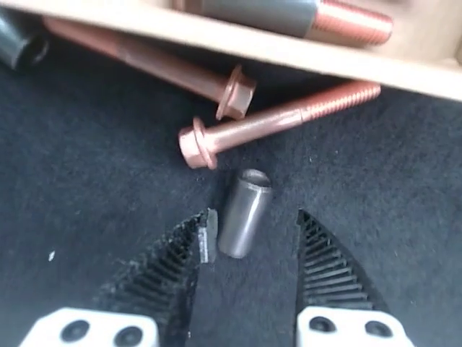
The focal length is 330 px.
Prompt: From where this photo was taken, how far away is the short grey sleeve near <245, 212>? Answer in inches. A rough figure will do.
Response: Around 6 inches.

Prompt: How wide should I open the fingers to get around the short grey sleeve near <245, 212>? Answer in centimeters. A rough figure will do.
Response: 2 centimeters

